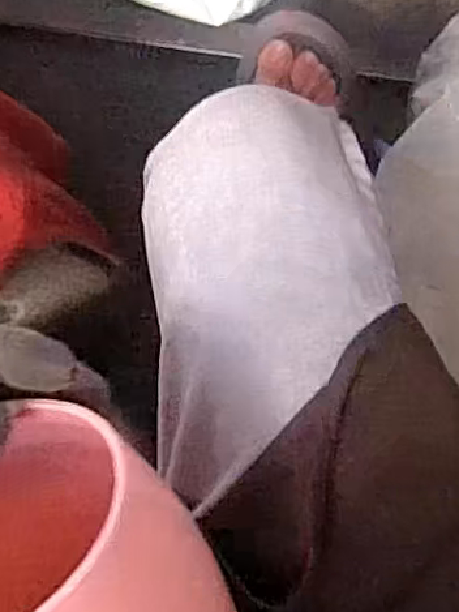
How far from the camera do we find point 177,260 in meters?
0.330

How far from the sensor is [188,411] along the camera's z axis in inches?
14.02

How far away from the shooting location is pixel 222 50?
0.753 metres

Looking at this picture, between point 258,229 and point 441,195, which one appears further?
point 441,195

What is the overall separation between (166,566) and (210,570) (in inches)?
0.88

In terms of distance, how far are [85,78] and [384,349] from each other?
2.073 ft

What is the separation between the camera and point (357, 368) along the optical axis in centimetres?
31.6

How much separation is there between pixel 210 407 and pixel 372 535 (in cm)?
9.0

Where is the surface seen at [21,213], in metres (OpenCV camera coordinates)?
(-0.122, -0.056, 0.445)

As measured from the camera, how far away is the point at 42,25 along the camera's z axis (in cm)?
83.1

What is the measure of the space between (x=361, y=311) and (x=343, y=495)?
7.9 centimetres

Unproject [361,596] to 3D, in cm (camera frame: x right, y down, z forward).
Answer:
(5.8, 12.3, 33.4)

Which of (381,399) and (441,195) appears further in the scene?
(441,195)

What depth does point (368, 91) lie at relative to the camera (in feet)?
2.351

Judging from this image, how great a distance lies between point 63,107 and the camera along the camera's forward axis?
86.2 cm

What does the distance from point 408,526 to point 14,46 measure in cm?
72.2

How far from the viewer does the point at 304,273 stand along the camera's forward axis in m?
0.317

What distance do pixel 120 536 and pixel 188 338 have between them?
90 millimetres

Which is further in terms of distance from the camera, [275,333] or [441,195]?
[441,195]

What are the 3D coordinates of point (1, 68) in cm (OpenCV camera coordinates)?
(-26.5, -27.9, 85.8)

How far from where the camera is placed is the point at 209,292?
0.324 meters
